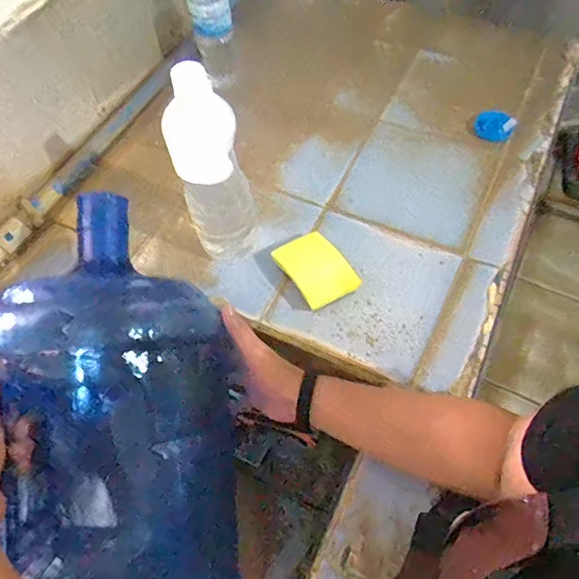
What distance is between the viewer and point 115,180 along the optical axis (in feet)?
2.38

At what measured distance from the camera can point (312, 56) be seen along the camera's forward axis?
1.12 metres

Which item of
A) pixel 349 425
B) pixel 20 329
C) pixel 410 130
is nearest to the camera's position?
pixel 20 329

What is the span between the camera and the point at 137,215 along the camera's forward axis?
69.8cm

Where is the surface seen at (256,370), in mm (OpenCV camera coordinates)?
(-34, 83, 485)

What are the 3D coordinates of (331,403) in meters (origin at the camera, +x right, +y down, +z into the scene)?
(0.042, 0.114, 0.473)

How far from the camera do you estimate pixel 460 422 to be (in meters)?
0.43

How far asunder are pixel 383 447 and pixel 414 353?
0.14m

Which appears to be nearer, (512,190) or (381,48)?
(512,190)

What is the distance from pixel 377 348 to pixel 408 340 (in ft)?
0.12

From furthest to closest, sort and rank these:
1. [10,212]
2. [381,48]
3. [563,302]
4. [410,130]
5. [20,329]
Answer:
[563,302], [381,48], [410,130], [10,212], [20,329]

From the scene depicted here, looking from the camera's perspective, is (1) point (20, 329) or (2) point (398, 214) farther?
(2) point (398, 214)

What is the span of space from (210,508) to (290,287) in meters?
0.28

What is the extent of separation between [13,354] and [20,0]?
1.512 feet

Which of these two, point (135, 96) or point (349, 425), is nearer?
point (349, 425)

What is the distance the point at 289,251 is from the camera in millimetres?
596

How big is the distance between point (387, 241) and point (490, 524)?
0.36 m

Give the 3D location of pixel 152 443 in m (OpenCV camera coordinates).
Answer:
(-0.129, 0.144, 0.444)

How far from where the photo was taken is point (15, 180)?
2.088 ft

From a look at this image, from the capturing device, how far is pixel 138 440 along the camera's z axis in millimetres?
438

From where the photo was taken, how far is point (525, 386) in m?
1.34

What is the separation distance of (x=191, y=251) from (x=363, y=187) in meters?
0.30

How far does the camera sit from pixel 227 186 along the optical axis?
525 millimetres
